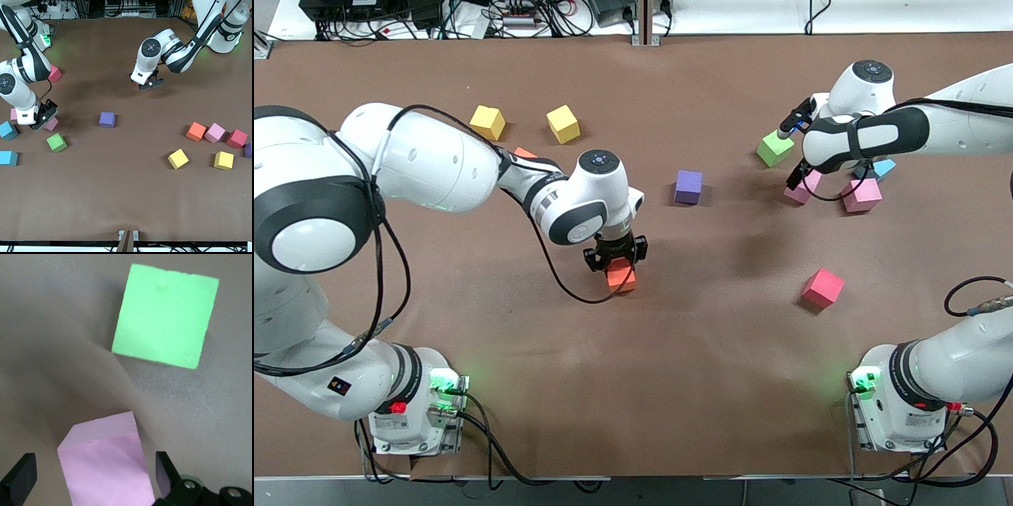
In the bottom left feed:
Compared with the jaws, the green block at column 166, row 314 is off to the right.
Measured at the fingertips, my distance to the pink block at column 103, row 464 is 0.021 m.
